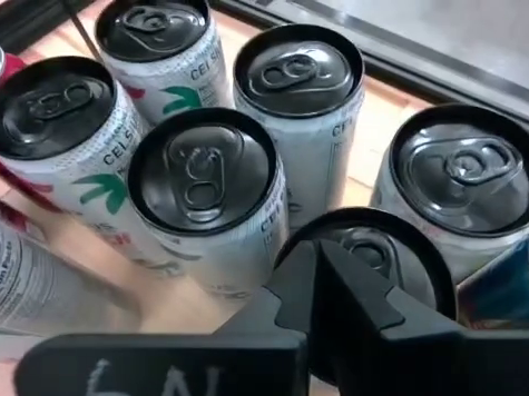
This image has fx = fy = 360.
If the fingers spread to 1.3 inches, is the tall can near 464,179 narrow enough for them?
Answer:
no
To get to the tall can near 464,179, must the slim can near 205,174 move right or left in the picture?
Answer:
right
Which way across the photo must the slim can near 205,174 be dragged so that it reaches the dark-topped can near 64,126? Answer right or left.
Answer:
left
